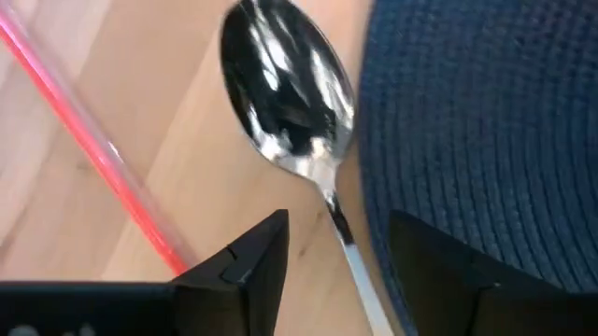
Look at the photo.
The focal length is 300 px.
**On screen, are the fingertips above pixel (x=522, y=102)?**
No.

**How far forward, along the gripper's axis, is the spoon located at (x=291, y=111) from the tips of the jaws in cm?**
1.7 cm ahead.

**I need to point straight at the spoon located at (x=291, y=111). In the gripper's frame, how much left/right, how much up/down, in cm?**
The gripper should go 1.4 cm left and 3.8 cm up.

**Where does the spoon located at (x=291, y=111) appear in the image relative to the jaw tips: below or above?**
The spoon located at (x=291, y=111) appears above the jaw tips in the image.

